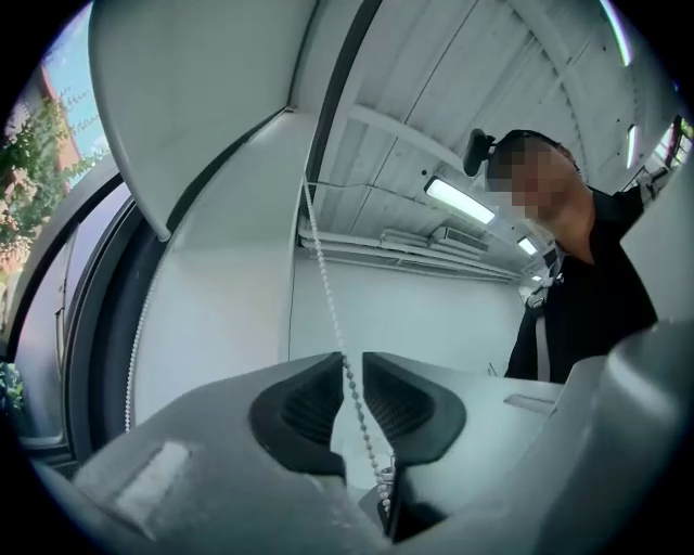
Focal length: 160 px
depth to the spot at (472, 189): 1.50 m
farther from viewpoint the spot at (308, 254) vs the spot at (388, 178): The spot at (308, 254)
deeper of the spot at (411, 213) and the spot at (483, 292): The spot at (483, 292)
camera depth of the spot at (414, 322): 2.09 m
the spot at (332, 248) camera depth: 1.83 m
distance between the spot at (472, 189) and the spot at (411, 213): 0.79 m
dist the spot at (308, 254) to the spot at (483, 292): 3.54 m
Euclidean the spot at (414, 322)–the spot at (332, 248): 1.46 m
